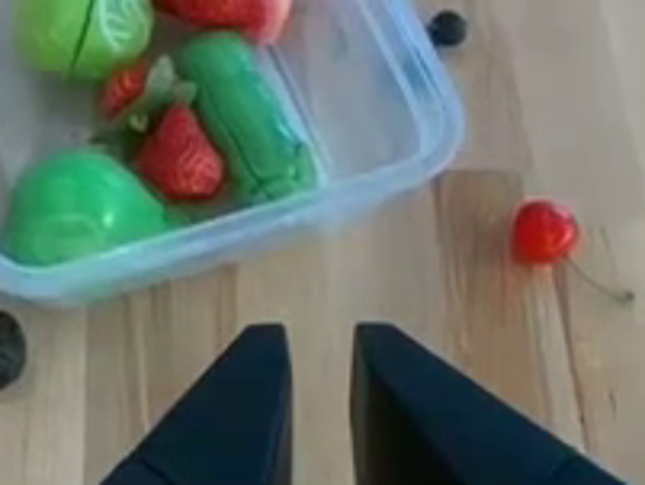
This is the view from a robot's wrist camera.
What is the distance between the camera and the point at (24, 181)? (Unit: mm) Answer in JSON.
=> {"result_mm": 340}
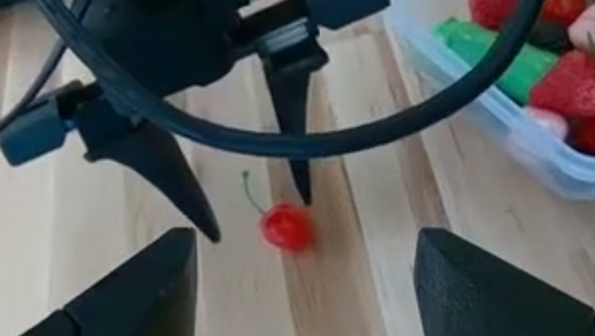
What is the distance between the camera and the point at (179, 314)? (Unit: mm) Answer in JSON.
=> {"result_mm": 87}
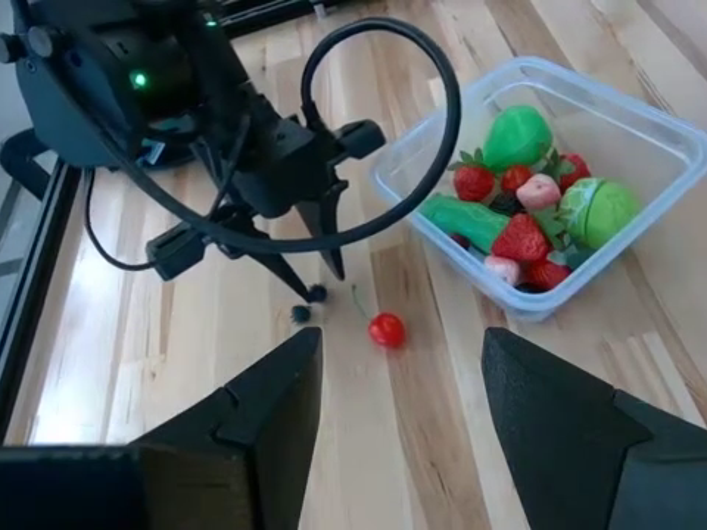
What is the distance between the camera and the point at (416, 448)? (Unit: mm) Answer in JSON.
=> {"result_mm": 298}
